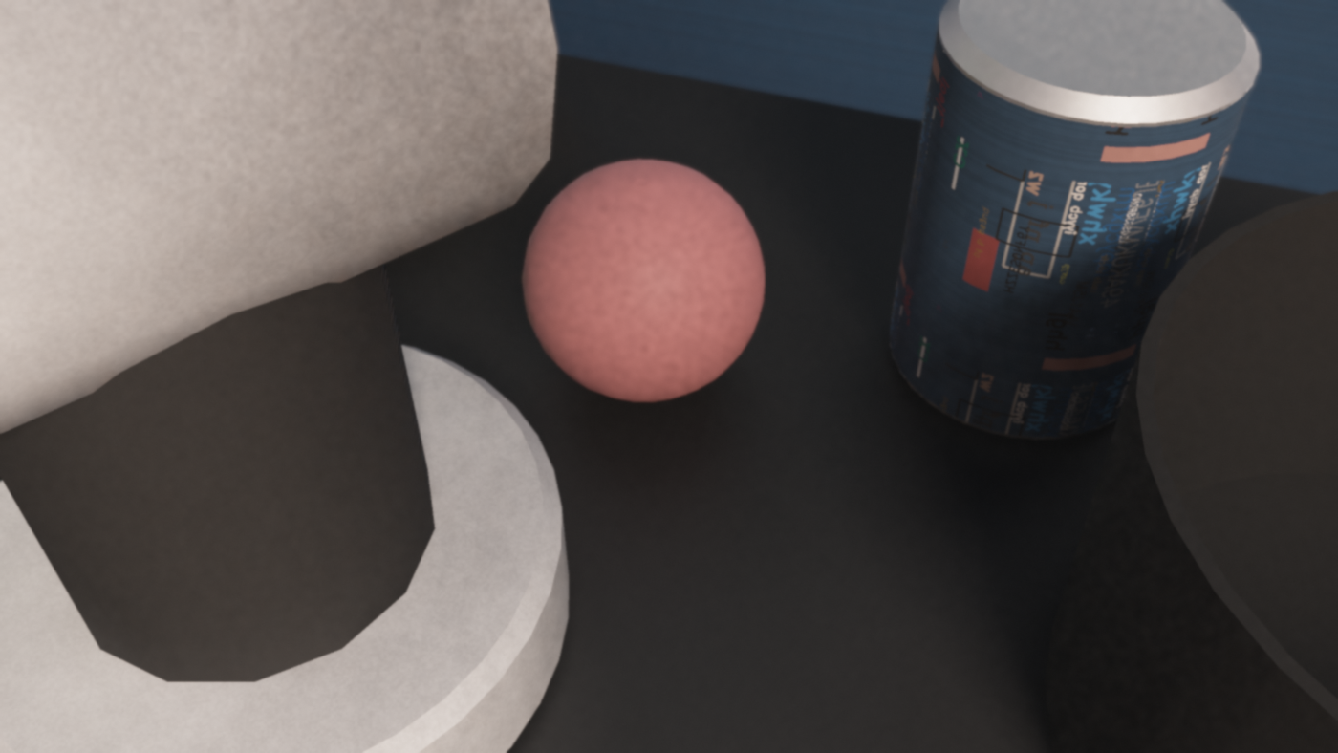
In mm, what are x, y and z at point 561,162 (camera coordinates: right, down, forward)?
(-38, -75, 448)

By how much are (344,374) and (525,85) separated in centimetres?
6.5

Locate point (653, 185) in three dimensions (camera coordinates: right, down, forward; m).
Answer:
(-0.004, -0.049, 0.326)

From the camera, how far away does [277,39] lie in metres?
0.167

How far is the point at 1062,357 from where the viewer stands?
1.068 ft

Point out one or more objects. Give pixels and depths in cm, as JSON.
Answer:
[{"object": "ball", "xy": [643, 280], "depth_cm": 31.7}]

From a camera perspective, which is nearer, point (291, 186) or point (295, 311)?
point (291, 186)

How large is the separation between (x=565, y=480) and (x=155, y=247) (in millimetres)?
183

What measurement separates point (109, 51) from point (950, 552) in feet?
0.776

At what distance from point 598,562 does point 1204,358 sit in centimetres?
15.4

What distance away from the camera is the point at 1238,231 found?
0.874ft

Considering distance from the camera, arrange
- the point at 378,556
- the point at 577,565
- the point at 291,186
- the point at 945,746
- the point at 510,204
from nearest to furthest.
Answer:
the point at 291,186 → the point at 510,204 → the point at 378,556 → the point at 945,746 → the point at 577,565

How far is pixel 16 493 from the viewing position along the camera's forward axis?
0.748 ft

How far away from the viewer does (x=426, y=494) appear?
0.278 meters

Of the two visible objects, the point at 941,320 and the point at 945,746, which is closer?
the point at 945,746

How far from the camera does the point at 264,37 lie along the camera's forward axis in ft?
0.546

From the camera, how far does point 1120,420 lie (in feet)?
0.822

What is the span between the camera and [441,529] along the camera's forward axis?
287 mm
